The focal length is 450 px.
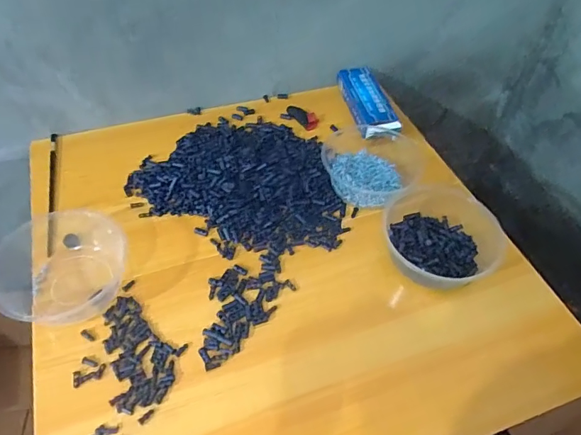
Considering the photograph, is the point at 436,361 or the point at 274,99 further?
the point at 274,99

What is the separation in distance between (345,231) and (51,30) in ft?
1.570

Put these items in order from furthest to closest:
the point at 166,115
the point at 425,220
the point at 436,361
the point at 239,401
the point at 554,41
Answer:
1. the point at 554,41
2. the point at 166,115
3. the point at 425,220
4. the point at 436,361
5. the point at 239,401

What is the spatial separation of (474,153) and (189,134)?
2.263 feet

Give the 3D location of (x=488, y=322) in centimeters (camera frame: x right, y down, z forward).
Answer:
(23.3, 12.4, 53.5)

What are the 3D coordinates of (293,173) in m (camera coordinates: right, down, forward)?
(0.004, -0.062, 0.633)

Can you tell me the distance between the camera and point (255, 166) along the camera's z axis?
626 mm

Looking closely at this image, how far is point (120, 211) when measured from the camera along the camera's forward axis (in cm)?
60.5

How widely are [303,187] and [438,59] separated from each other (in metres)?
0.403

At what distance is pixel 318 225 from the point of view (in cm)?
59.9

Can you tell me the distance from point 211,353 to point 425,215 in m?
0.329

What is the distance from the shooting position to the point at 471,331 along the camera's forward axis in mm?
531

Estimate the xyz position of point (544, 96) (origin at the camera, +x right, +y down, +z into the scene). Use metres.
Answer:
(0.502, -0.239, 0.900)

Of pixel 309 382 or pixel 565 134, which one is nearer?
pixel 309 382

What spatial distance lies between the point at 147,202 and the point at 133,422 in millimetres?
287

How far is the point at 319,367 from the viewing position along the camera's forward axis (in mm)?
486

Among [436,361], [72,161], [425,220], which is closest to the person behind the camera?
[436,361]

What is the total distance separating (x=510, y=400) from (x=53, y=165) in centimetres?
66.2

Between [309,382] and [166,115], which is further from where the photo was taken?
[166,115]

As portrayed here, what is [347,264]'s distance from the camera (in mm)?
568

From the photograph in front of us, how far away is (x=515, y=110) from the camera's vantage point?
0.970 m

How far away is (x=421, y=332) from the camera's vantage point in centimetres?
52.8

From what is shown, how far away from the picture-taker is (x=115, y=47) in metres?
0.650
